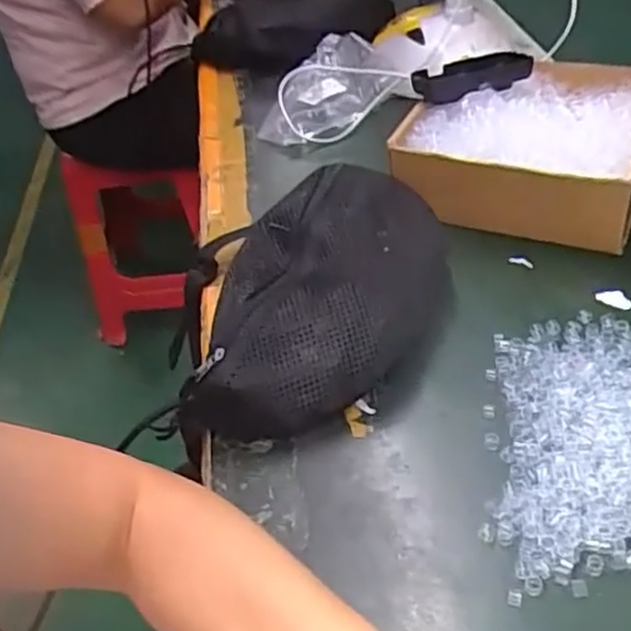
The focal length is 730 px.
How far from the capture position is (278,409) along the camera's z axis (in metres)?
0.48

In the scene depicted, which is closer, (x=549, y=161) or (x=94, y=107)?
(x=549, y=161)

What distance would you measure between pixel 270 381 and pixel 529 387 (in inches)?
6.79

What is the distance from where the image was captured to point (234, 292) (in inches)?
19.96

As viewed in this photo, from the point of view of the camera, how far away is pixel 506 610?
385 mm

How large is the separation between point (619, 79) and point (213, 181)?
404 millimetres

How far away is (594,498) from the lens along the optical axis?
0.41 metres

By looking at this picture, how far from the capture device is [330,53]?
35.25 inches

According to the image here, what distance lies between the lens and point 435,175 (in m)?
0.61

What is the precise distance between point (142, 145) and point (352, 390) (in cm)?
101.2

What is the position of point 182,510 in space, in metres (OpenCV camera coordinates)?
(-0.070, 0.102, 0.382)

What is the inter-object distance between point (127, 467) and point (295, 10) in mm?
771

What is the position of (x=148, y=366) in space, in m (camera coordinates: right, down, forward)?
(-0.377, 0.114, 1.634)

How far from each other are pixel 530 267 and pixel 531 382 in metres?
0.13

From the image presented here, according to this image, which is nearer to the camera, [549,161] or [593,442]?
[593,442]

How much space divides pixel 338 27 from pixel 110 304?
903mm

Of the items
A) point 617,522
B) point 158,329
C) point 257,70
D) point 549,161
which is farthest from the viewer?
point 158,329

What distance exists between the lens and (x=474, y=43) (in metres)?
0.77

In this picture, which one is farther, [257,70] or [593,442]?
[257,70]

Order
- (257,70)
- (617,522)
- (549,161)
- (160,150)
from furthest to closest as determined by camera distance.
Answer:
(160,150)
(257,70)
(549,161)
(617,522)

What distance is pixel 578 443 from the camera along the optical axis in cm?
43.4

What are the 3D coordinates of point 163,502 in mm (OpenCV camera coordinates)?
(-80, 98, 382)
